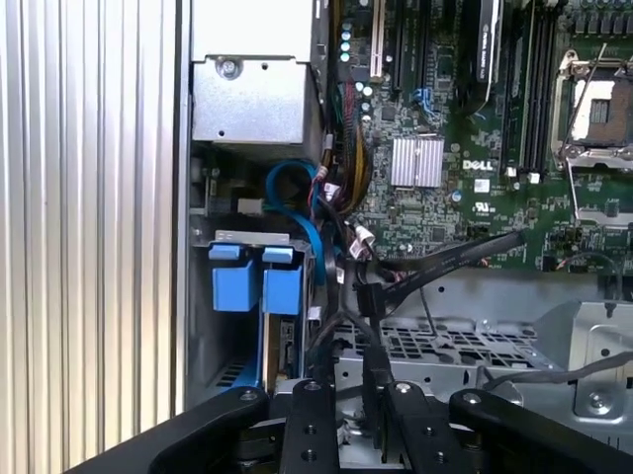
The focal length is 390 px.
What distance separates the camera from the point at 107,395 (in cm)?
40.6

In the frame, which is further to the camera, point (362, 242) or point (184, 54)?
point (362, 242)

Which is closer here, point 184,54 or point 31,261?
point 184,54

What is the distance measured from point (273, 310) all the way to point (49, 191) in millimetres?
307

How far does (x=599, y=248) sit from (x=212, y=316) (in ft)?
1.10

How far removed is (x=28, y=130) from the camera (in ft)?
1.28

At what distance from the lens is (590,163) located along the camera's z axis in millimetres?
329

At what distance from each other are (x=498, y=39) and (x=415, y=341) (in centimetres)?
23.9

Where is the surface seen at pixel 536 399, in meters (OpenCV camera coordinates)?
(0.158, 0.114, 0.279)

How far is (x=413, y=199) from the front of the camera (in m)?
0.35

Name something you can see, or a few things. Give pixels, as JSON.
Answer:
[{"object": "black wire", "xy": [370, 299]}]

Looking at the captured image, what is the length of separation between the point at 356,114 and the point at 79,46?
29.9 cm

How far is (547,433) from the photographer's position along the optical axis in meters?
0.09

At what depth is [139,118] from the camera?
15.11 inches

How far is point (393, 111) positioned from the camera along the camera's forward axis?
1.129ft

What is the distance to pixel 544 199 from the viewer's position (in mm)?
345

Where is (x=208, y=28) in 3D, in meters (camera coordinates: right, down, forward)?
(-0.059, -0.115, 0.208)

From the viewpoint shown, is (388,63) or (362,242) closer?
(362,242)
